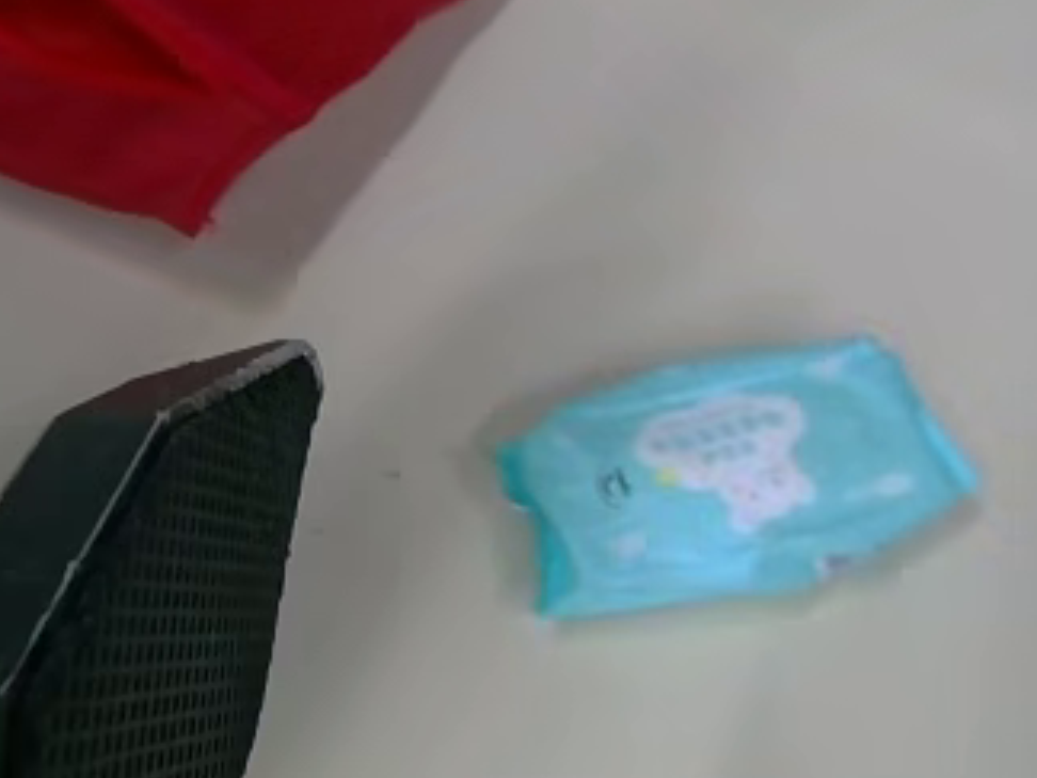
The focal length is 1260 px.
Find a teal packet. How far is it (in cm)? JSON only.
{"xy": [737, 475], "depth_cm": 25.8}
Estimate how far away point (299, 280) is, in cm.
30.0
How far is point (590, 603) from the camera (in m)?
0.248
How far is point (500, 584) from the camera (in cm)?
26.4
